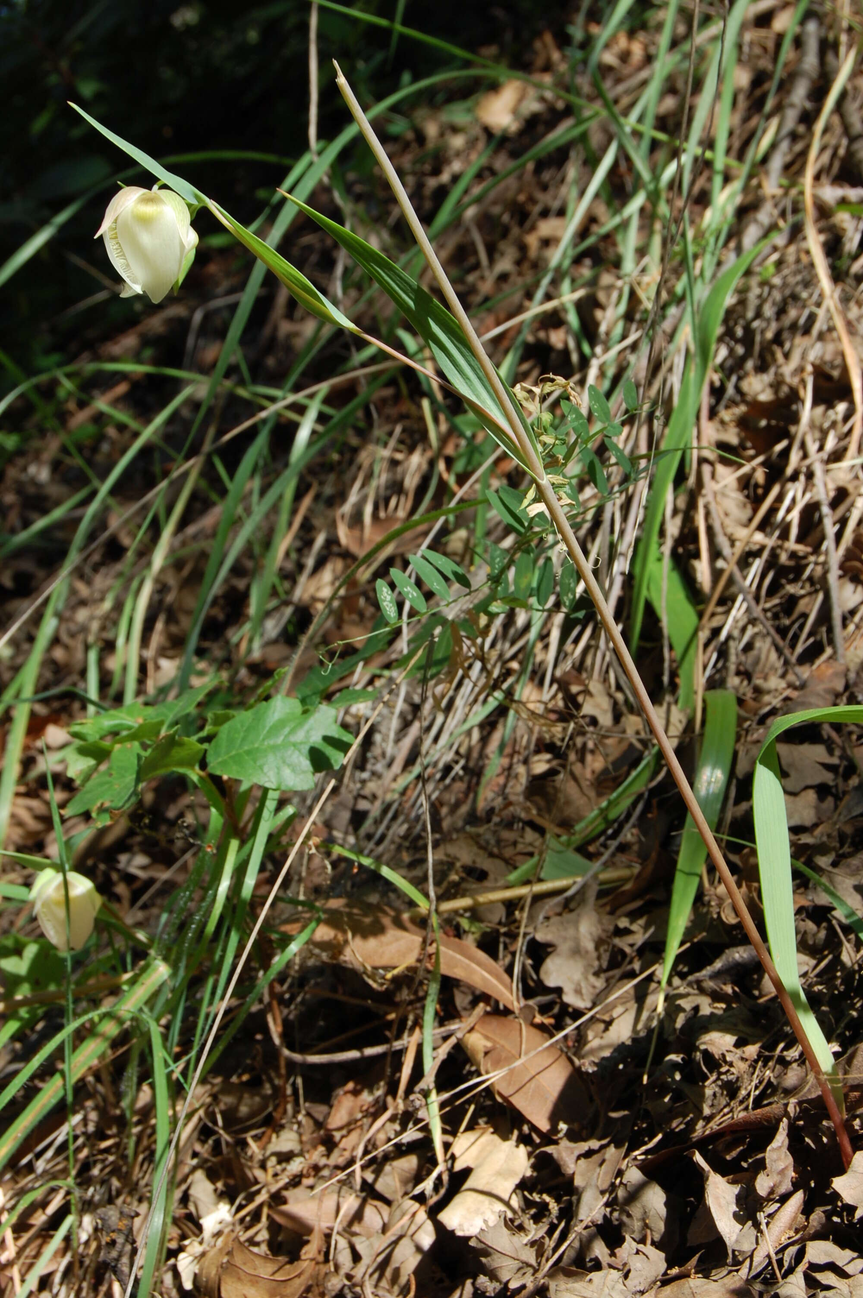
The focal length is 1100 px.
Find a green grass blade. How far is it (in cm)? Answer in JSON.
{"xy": [680, 430], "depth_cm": 31.1}
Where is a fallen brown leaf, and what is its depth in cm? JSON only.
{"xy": [400, 946], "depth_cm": 27.8}
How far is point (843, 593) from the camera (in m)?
0.30
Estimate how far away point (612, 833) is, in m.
0.29
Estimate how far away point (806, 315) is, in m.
0.36
